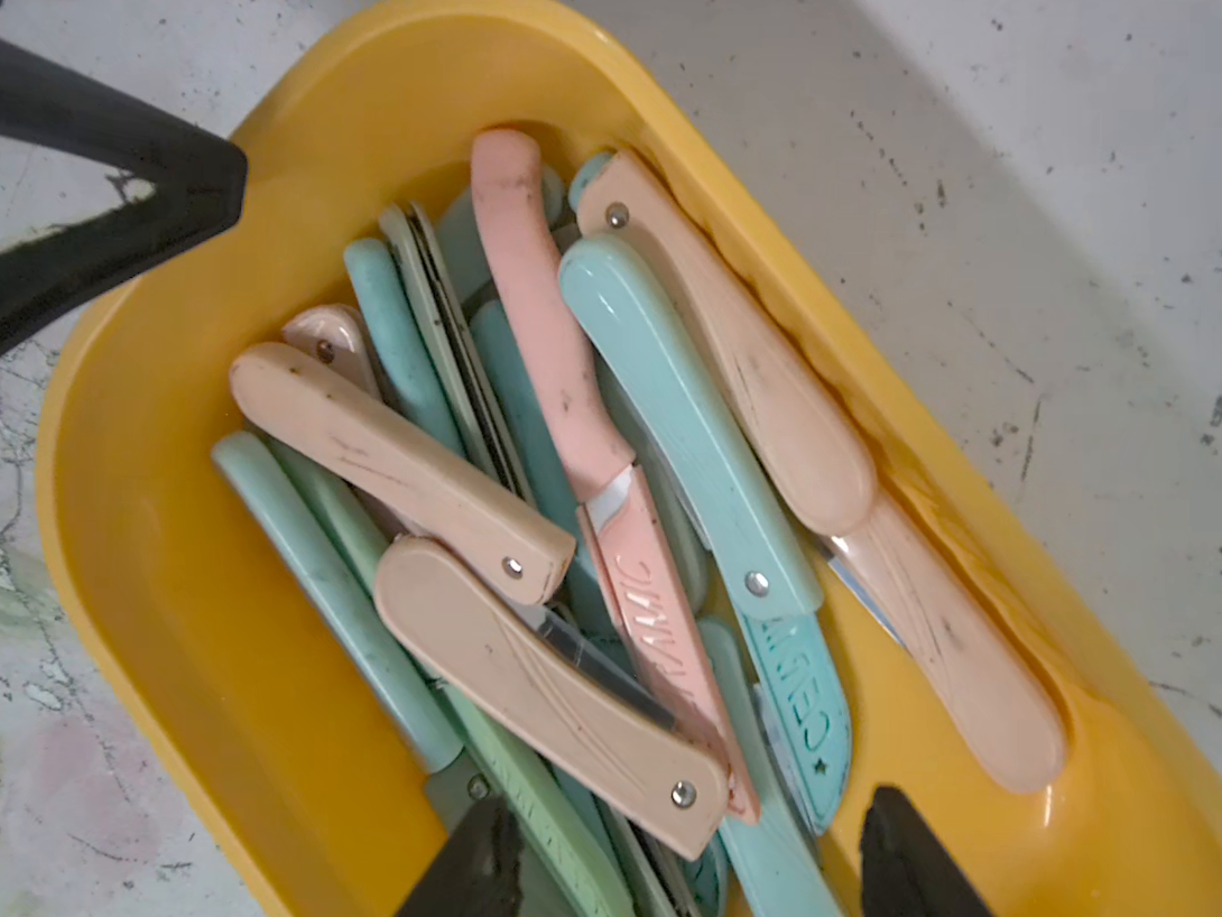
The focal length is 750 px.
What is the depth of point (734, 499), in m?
0.175
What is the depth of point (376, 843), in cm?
17.8
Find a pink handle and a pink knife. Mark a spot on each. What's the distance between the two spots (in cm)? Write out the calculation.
Pink handle: pixel (503, 155), depth ≈ 18.2 cm
Pink knife: pixel (646, 599), depth ≈ 18.6 cm
Gap across the image ≈ 10.6 cm
Depth gap = 18.6 − 18.2 = 0.4 cm
Distance = √(gap across the image² + depth gap²) = √(10.6² + 0.4²) = 10.6 cm
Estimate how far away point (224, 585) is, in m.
0.187
